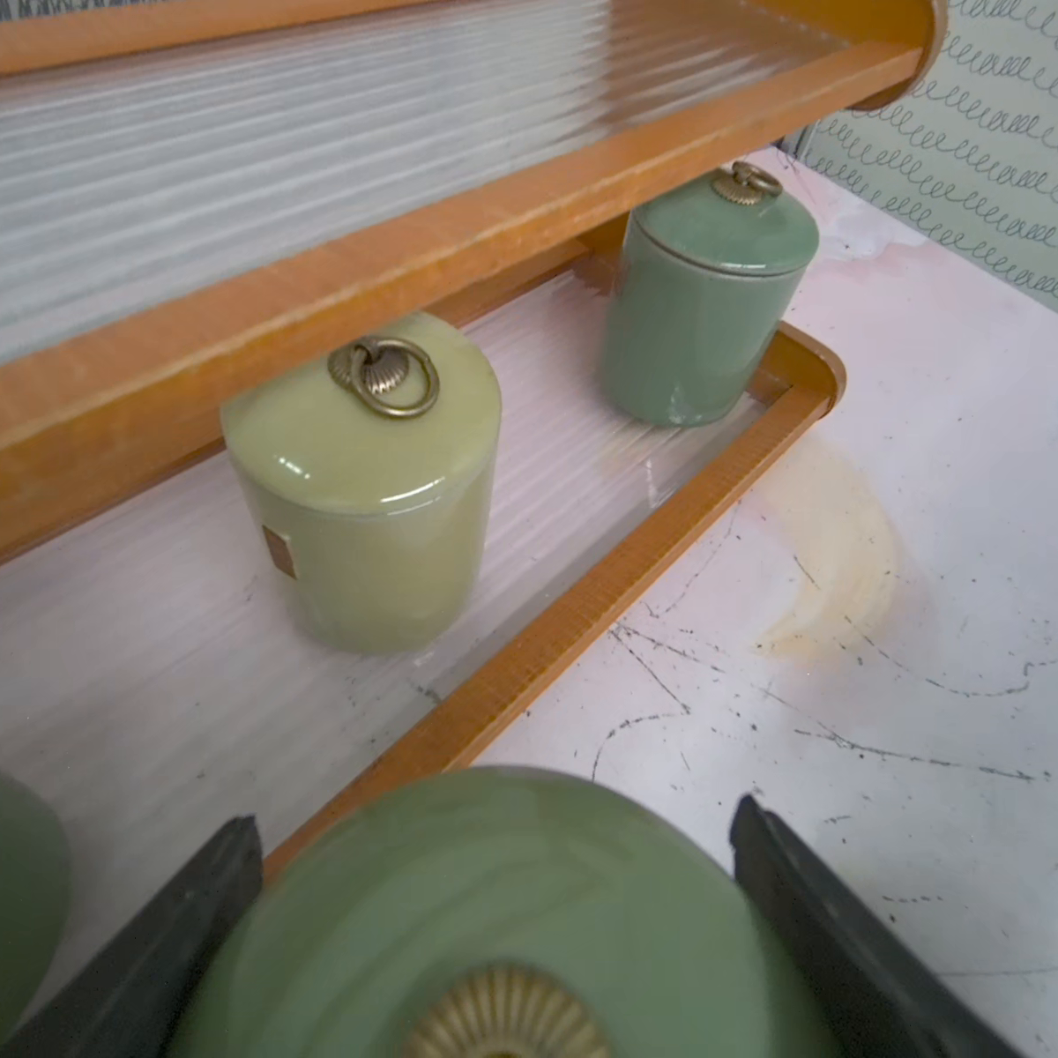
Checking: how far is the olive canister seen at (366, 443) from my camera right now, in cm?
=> The camera is 15.2cm from the olive canister seen at (366, 443).
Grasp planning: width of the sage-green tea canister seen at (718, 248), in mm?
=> 74mm wide.
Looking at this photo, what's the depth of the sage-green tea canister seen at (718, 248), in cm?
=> I'd estimate 23.4cm.
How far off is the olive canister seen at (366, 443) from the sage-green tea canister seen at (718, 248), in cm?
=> Approximately 16.7cm.
